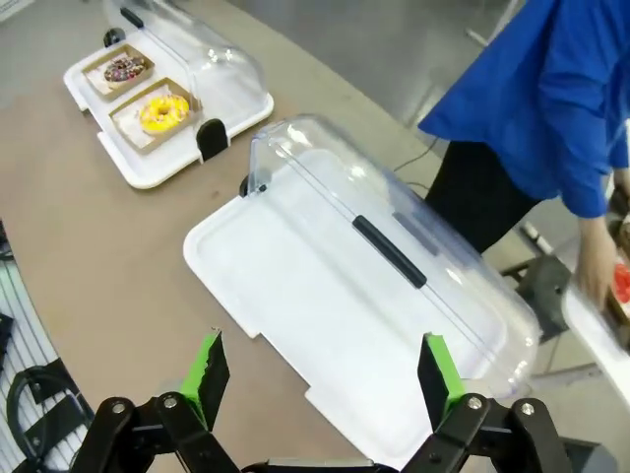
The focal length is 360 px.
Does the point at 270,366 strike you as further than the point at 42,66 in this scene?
No

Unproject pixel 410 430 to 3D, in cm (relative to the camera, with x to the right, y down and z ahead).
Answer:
(13.4, 26.2, 44.4)

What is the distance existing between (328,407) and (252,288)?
0.646 feet

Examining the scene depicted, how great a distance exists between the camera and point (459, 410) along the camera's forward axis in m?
0.087

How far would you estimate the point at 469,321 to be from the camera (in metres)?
0.331

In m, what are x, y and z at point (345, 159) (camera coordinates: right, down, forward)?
(0.034, -0.099, 0.405)

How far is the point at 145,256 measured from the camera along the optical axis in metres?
0.503

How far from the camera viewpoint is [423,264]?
0.348m

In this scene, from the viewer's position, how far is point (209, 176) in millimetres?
575

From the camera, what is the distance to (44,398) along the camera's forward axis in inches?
19.14

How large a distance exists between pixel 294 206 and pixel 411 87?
1722mm

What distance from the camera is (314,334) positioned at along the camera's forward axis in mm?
489

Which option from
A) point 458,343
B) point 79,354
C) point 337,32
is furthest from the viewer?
point 337,32

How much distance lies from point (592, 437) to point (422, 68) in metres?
2.423

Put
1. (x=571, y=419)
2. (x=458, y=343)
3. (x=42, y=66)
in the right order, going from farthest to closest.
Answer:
(x=571, y=419)
(x=42, y=66)
(x=458, y=343)

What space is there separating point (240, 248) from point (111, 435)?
0.455 meters

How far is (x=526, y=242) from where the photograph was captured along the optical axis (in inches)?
72.98

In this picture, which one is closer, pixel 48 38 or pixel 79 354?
pixel 79 354

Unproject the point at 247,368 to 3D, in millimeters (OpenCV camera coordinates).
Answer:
(-93, 169, 462)

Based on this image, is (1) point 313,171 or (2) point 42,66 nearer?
(1) point 313,171

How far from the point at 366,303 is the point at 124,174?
441mm

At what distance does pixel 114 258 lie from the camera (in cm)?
49.3

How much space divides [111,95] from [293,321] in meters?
0.567
